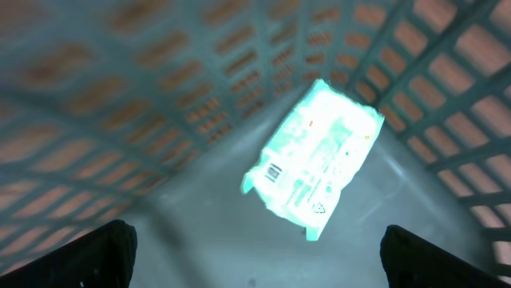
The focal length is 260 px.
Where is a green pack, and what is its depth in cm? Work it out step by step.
Pixel: (318, 146)
Edge pixels: (277, 214), (346, 97)
Size in the image = sqrt((346 - 277)^2 + (214 - 97)^2) = 136 px
True size ≈ 12.1 cm
Distance from the camera = focal length * true size / size in the image = 260 * 12.1 / 136 = 23.1 cm
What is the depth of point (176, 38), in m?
0.115
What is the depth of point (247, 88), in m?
0.187
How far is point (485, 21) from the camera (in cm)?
12.1
